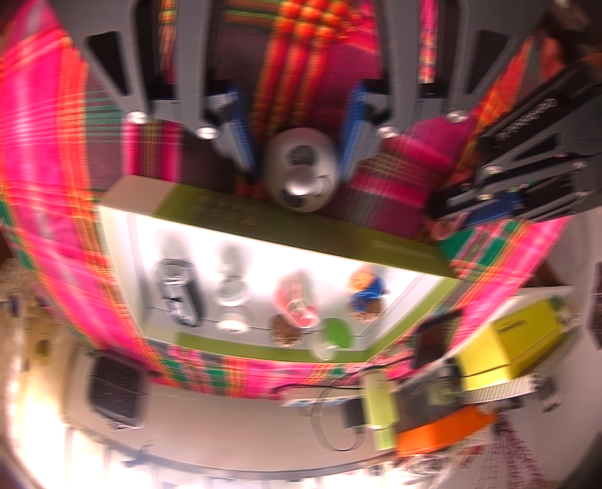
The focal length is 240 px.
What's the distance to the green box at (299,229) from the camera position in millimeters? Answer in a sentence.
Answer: From the lens, the green box at (299,229) is about 127 millimeters away.
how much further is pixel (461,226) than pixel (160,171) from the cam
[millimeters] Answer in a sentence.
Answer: Seen from the camera, pixel (461,226) lies further off than pixel (160,171) by about 25 millimeters.
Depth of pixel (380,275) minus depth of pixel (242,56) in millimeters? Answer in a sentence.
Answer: Along the optical axis, pixel (380,275) is offset behind pixel (242,56) by 105 millimeters.
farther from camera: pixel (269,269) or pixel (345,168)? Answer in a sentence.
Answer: Of the pair pixel (269,269) and pixel (345,168), the one farther out is pixel (269,269).
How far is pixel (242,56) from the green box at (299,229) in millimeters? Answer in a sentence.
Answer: The Euclidean distance from pixel (242,56) to the green box at (299,229) measures 95 millimeters.
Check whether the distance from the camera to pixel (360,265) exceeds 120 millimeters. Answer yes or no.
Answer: Yes.
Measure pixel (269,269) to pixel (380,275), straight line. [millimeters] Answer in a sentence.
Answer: The actual distance between pixel (269,269) and pixel (380,275) is close to 90 millimeters.
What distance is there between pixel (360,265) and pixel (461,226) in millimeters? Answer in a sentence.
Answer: Between pixel (360,265) and pixel (461,226), the distance is 84 millimeters.
